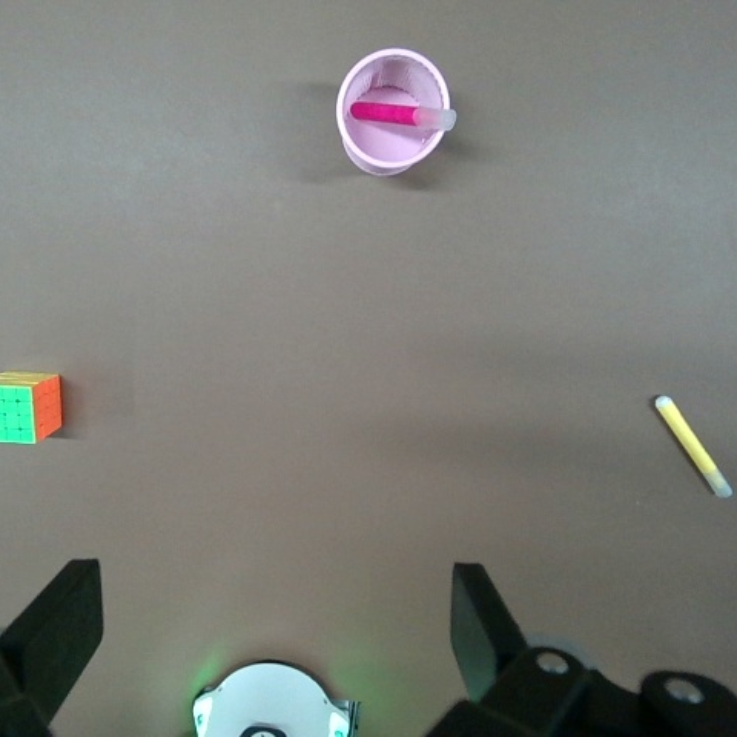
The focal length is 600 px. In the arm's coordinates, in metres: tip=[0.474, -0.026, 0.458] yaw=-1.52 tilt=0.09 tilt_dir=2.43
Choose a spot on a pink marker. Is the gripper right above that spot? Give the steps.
Pink marker: pixel (430, 118)
Going straight down, the gripper lands at: (333, 365)
Gap right in the image ≈ 0.085 m
Gap up in the image ≈ 0.212 m
Image right, in the arm's axes = (cos(yaw), sin(yaw)) = (cos(-1.52), sin(-1.52)) = (0.051, -0.999)
Image up, in the arm's axes = (-sin(yaw), cos(yaw)) = (0.999, 0.051)
Move = gap right * image right + gap up * image up = 0.085 * (0.051, -0.999) + 0.212 * (0.999, 0.051) = (0.216, -0.074) m
Target = tip + move = (0.474, -0.026) + (0.216, -0.074) = (0.690, -0.100) m
Length of the move = sqrt(0.216^2 + (-0.074)^2) = 0.228 m
Lined up (within 0.02 m)? 0.228 >= 0.02, so no
